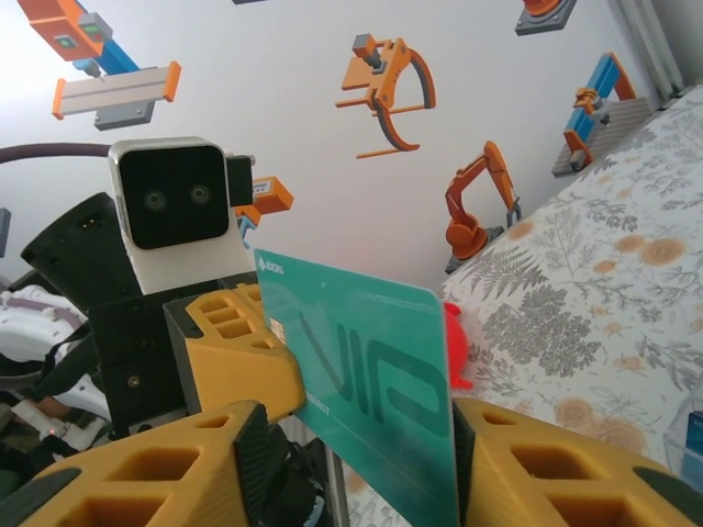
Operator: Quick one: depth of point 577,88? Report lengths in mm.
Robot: About 696 mm
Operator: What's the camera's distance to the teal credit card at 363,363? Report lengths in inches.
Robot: About 3.7 in
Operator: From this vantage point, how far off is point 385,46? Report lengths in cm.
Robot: About 63.3 cm
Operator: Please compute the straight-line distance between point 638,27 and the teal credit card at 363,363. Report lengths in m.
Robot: About 0.813 m
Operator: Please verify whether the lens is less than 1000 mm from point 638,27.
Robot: Yes
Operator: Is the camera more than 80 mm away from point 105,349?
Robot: Yes
